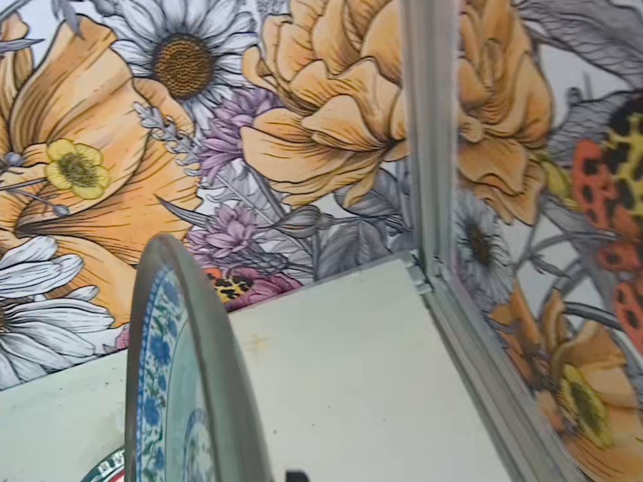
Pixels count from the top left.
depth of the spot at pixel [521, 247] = 40.8 cm
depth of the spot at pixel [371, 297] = 54.6 cm
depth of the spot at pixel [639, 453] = 33.7 cm
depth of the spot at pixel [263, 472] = 6.4 cm
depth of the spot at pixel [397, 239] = 59.3 cm
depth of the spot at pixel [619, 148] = 26.6 cm
